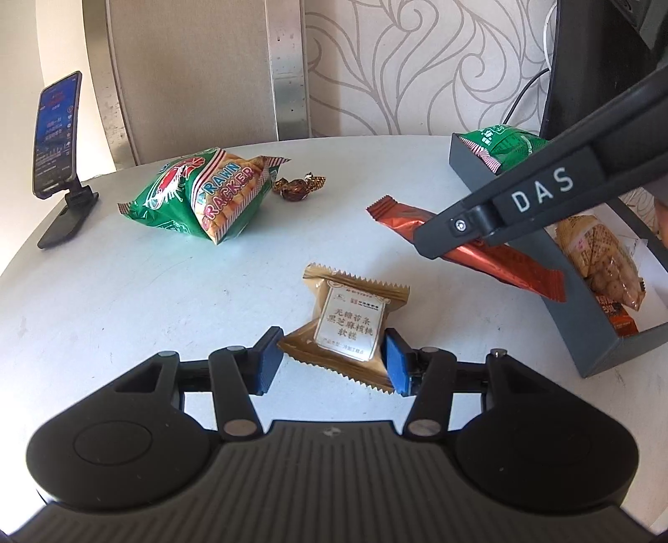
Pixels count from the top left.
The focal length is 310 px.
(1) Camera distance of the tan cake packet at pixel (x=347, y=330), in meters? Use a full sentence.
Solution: The estimated depth of the tan cake packet at pixel (x=347, y=330) from the camera is 0.136 m.
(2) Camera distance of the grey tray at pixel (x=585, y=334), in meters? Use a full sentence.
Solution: The estimated depth of the grey tray at pixel (x=585, y=334) from the camera is 0.136 m.
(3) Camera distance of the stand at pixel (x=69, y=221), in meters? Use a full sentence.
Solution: The estimated depth of the stand at pixel (x=69, y=221) from the camera is 0.285 m.
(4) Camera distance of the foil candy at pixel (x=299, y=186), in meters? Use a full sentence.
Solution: The estimated depth of the foil candy at pixel (x=299, y=186) from the camera is 0.282 m.
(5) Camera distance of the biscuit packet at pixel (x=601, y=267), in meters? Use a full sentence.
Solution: The estimated depth of the biscuit packet at pixel (x=601, y=267) from the camera is 0.151 m.
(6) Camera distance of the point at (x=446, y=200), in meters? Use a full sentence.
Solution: The estimated depth of the point at (x=446, y=200) from the camera is 0.289 m.
